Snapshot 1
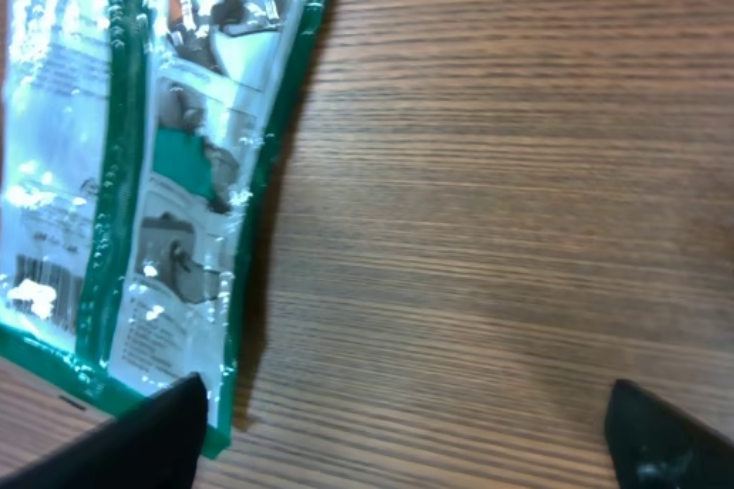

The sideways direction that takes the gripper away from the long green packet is right.
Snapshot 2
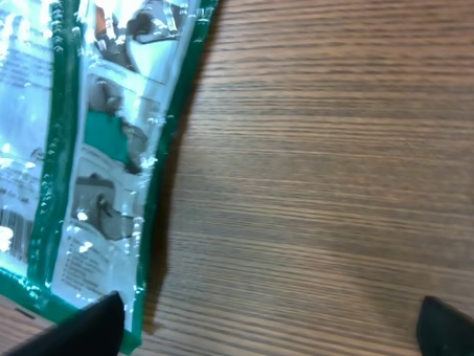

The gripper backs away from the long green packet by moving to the right.
